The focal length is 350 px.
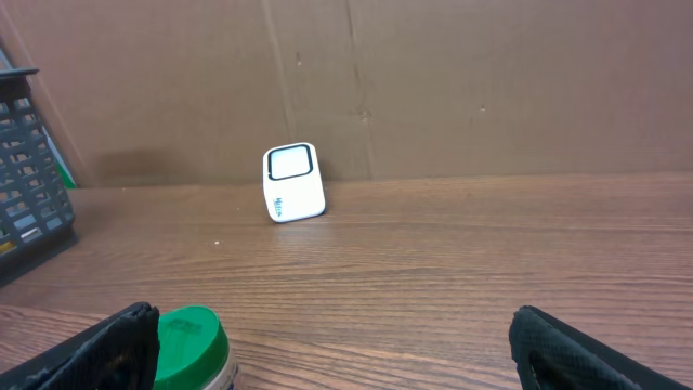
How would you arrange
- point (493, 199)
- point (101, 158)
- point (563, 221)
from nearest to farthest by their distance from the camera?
point (563, 221) → point (493, 199) → point (101, 158)

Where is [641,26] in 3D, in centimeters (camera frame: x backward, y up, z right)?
(-44.8, 21.5, 38.4)

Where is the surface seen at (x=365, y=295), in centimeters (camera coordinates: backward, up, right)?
(-37.7, -10.9, 2.4)

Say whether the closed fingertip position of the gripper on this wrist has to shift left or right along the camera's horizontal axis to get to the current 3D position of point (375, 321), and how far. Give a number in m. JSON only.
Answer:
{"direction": "right", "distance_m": 0.031}

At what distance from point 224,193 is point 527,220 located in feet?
1.795

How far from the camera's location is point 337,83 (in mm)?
598

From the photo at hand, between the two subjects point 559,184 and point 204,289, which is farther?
point 559,184

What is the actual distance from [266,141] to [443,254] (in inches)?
16.59

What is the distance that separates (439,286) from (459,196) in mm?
212

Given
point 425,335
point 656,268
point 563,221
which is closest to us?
point 425,335

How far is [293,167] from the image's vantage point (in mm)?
563

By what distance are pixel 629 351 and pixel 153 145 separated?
0.862 meters

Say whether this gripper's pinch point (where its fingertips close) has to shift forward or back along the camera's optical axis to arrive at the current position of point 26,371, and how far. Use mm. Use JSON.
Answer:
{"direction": "back", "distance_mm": 35}

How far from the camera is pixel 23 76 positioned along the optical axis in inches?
21.06

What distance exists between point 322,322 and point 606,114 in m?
0.493

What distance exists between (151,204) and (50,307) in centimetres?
30.4

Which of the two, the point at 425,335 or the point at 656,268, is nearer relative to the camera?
the point at 425,335

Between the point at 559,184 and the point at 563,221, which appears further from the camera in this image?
the point at 559,184

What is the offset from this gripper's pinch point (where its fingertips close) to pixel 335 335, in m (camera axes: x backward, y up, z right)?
(-0.237, -0.099, -0.008)

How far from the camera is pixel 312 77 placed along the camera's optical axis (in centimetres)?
60.7

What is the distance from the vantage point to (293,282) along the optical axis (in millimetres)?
415

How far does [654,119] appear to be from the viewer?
0.488 m

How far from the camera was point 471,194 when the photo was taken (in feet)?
1.785

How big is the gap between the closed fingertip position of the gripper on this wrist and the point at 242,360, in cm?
27.3

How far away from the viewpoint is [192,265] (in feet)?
1.583

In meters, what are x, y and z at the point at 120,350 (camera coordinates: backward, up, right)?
(-0.079, -0.036, -0.050)

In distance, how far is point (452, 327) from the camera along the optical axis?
318mm
